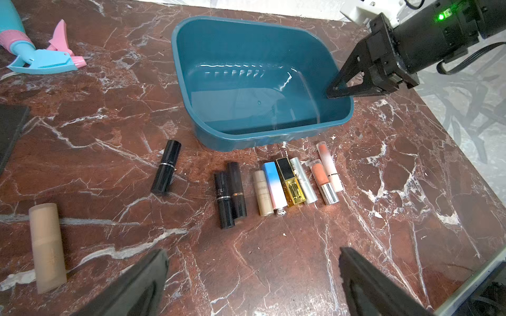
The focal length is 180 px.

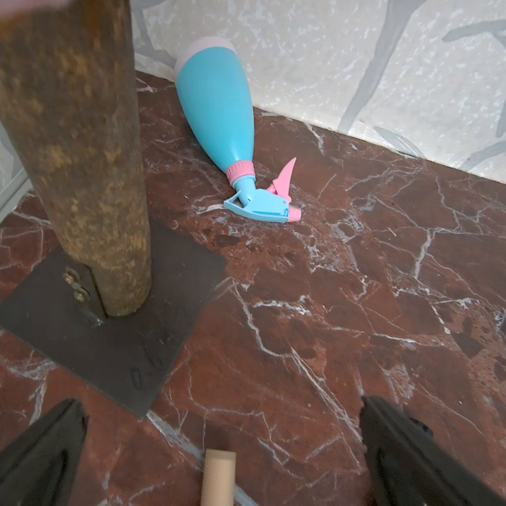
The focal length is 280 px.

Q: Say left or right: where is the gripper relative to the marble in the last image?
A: Left.
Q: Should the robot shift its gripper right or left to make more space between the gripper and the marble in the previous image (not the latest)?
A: Left.
